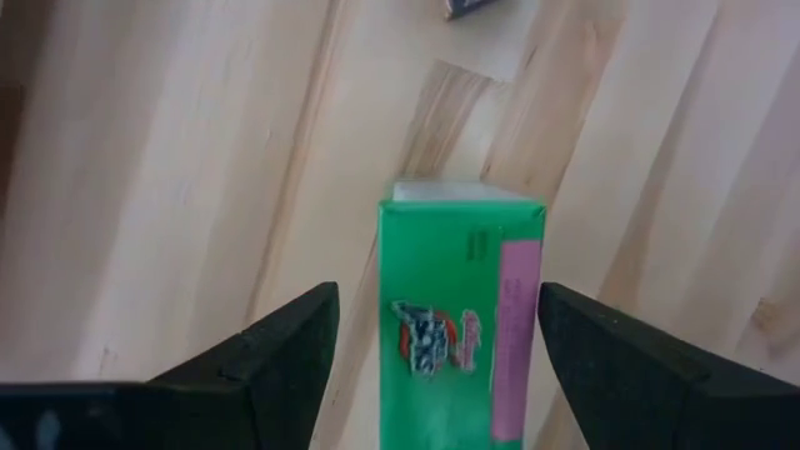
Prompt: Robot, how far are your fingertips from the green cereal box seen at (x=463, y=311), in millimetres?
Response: 8mm

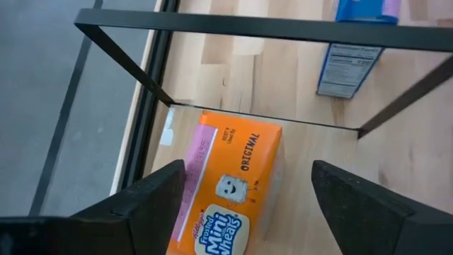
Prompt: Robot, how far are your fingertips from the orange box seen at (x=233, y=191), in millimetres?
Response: 18mm

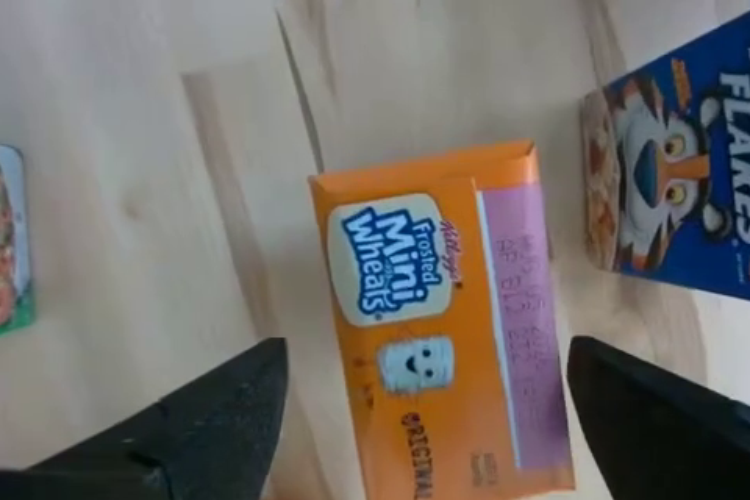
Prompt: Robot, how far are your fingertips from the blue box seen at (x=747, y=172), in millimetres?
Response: 92mm

